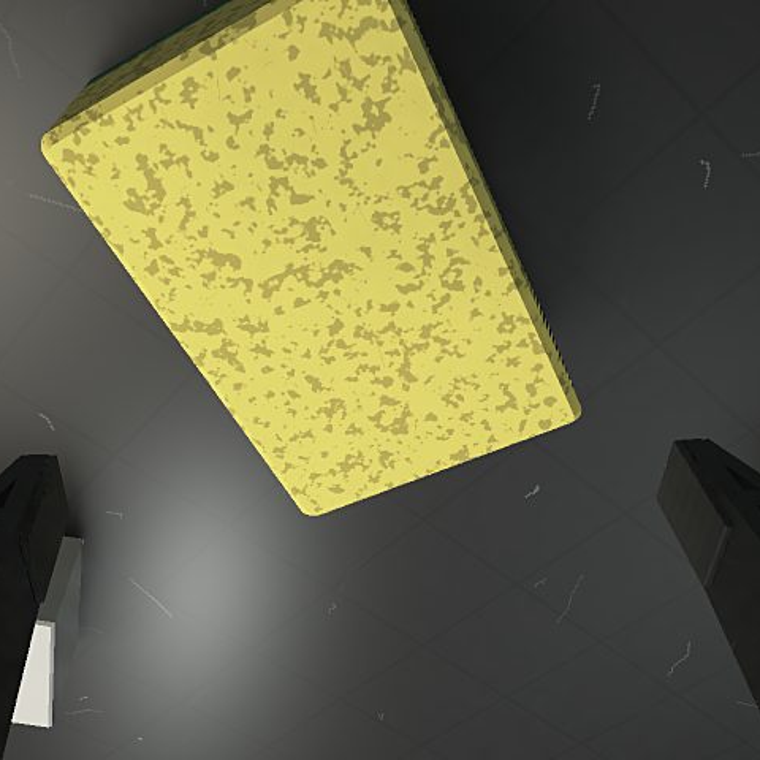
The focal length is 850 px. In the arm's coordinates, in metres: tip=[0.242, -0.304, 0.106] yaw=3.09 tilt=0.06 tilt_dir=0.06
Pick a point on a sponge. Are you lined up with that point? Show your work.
Sponge: pixel (319, 241)
Spot straight below the gripper: (356, 291)
Error right in the picture ≈ -0.008 m
Error up in the picture ≈ 0.011 m
Picture right, in the arm's axes = (cos(yaw), sin(yaw)) = (cos(3.09), sin(3.09)) = (-0.999, 0.052)
Picture up, in the arm's axes = (-sin(yaw), cos(yaw)) = (-0.052, -0.999)
Move = error right × picture right + error up × picture up = -0.008 × (-0.999, 0.052) + 0.011 × (-0.052, -0.999) = (0.007, -0.011) m
Goal = tip + move = (0.242, -0.304) + (0.007, -0.011) = (0.249, -0.315) m
Distance to move = √(0.007² + (-0.011)²) = 0.013 m
Lined up (within 0.02 m)? 0.013 < 0.02, so yes
